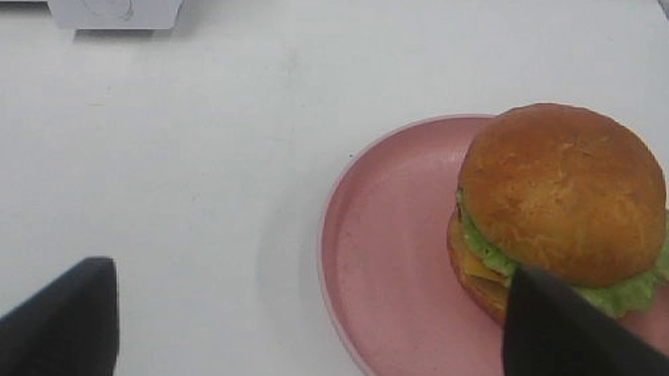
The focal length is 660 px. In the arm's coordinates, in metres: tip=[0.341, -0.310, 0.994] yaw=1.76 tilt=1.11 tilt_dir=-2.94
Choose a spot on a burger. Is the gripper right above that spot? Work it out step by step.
Burger: at (561, 189)
Spot straight below the gripper: below the picture
Error right in the picture ≈ 0.116 m
Error up in the picture ≈ 0.133 m
Picture right, in the arm's axes = (cos(yaw), sin(yaw)) = (cos(1.76), sin(1.76)) = (-0.188, 0.982)
Picture up, in the arm's axes = (-sin(yaw), cos(yaw)) = (-0.982, -0.188)
Move = error right × picture right + error up × picture up = 0.116 × (-0.188, 0.982) + 0.133 × (-0.982, -0.188) = (-0.152, 0.089) m
New position = tip + move = (0.341, -0.310) + (-0.152, 0.089) = (0.189, -0.221) m
Length of the move = √((-0.152)² + 0.089²) = 0.176 m
Lined up (within 0.02 m)? 0.176 ≥ 0.02, so no
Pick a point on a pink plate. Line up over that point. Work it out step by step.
Pink plate: at (419, 338)
Spot straight below the gripper: below the picture
Error right in the picture ≈ 0.058 m
Error up in the picture ≈ 0.104 m
Picture right, in the arm's axes = (cos(yaw), sin(yaw)) = (cos(1.76), sin(1.76)) = (-0.188, 0.982)
Picture up, in the arm's axes = (-sin(yaw), cos(yaw)) = (-0.982, -0.188)
Move = error right × picture right + error up × picture up = 0.058 × (-0.188, 0.982) + 0.104 × (-0.982, -0.188) = (-0.113, 0.037) m
New position = tip + move = (0.341, -0.310) + (-0.113, 0.037) = (0.228, -0.273) m
Length of the move = √((-0.113)² + 0.037²) = 0.119 m
Lined up already (within 0.02 m)? 0.119 ≥ 0.02, so no
